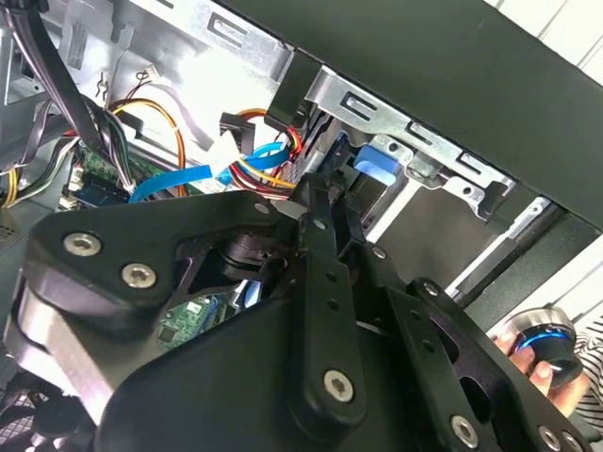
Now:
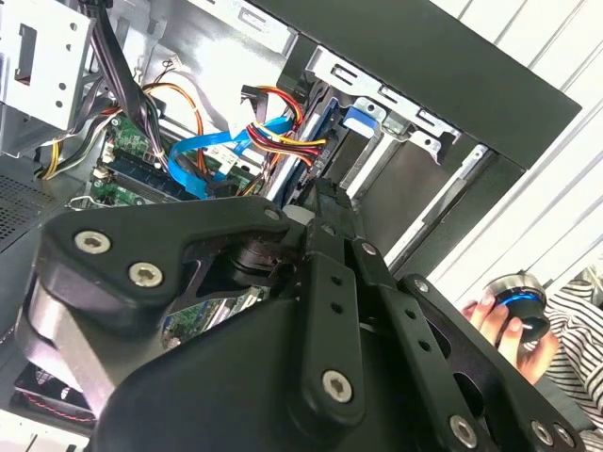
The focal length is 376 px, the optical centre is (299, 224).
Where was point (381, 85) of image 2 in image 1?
[409, 120]
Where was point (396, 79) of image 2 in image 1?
[432, 114]
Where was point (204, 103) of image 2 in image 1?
[188, 120]
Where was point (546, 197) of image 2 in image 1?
hidden
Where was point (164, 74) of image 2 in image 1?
[138, 88]
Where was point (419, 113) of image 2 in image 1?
[461, 157]
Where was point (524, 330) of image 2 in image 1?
[553, 374]
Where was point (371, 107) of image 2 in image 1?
[393, 147]
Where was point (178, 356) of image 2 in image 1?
on the gripper
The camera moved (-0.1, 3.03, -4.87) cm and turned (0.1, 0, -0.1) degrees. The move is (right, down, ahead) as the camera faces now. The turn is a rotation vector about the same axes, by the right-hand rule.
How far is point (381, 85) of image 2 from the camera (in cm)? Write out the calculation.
Match in image 1: (409, 120)
Lens distortion: small
Without the rotation = (409, 120) rotated by (-0.1, 0, 0.1) degrees = (409, 121)
Disparity in y = 121 - 85 = 36 px
Pixels from centre = 121 - 224 = -103 px
Depth = (focal length * move down - pixels from centre * move ahead) / disparity = (376 * 3.03 - (-103) * (-4.87)) / 36 = (1139.28 - 501.61) / 36 = 637.67 / 36 = 17.7 cm
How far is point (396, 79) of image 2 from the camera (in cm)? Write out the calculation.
Match in image 1: (432, 114)
Lens distortion: small
Without the rotation = (432, 114) rotated by (-0.1, 0, 0.1) degrees = (432, 115)
Disparity in x = 432 - 396 = 36 px
Pixels from centre = 432 - 299 = 133 px
Depth = (focal length * move right - pixels from centre * move ahead) / disparity = (376 * (-0.1) - 133 * (-4.87)) / 36 = (-37.6 - (-647.71)) / 36 = 610.11 / 36 = 16.9 cm
